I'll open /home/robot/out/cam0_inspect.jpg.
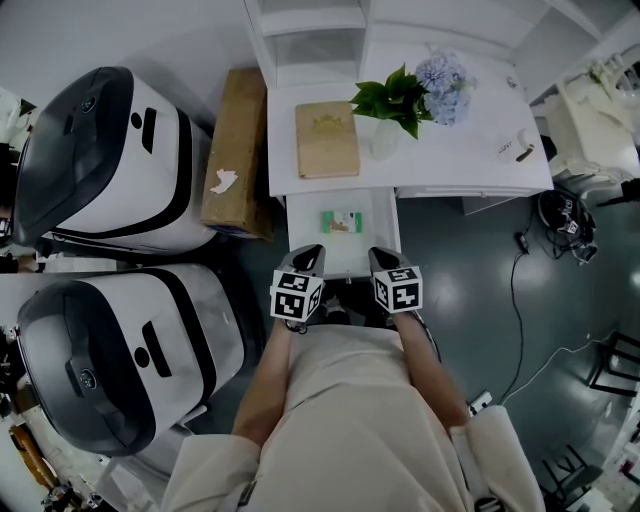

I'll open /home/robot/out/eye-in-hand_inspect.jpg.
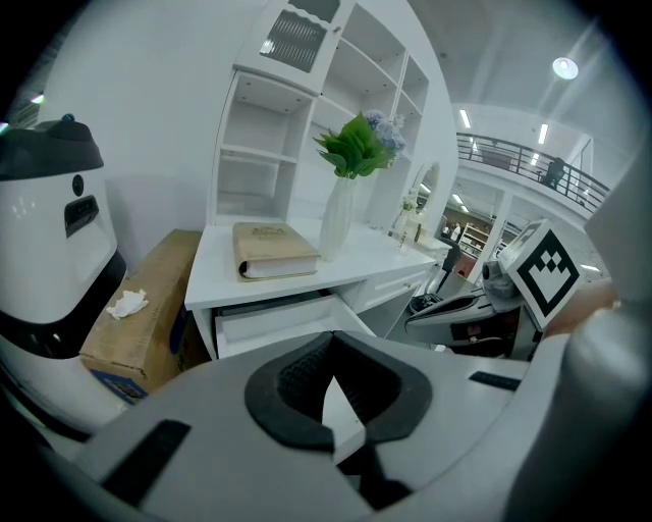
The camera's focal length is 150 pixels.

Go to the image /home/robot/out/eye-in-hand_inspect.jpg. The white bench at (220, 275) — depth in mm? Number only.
243
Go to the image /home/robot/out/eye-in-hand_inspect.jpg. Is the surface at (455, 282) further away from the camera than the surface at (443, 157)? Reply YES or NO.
YES.
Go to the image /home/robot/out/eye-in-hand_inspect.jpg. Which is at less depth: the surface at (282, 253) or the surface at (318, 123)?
surface at (282, 253)
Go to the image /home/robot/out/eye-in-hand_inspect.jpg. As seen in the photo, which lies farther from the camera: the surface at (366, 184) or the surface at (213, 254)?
surface at (366, 184)
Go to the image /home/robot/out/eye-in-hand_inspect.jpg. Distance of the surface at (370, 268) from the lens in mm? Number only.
429
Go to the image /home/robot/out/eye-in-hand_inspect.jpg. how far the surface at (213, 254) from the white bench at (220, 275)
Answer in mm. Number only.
89
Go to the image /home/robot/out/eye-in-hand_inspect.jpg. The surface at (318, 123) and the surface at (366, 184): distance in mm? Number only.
521
